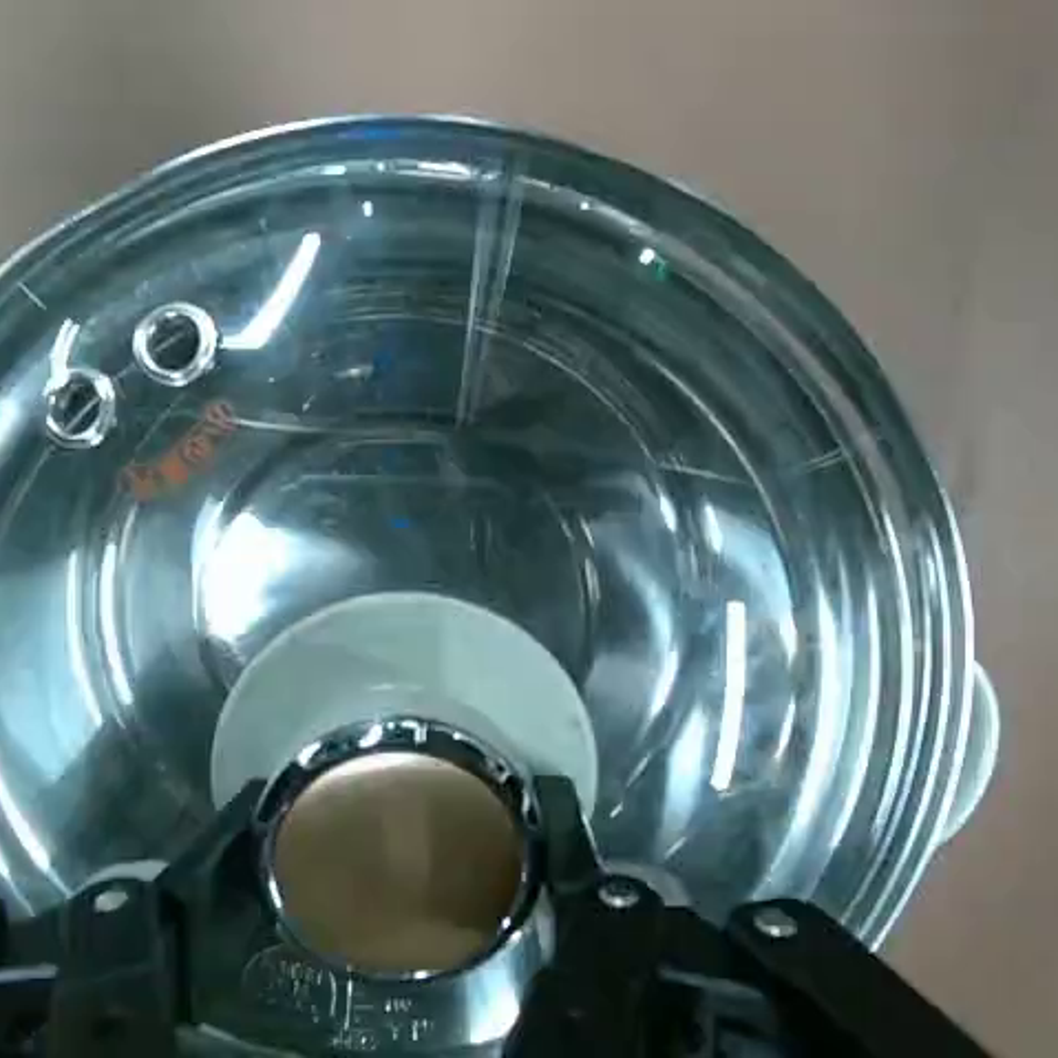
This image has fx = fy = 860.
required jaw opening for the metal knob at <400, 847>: 3.8cm
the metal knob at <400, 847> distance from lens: 13.0cm
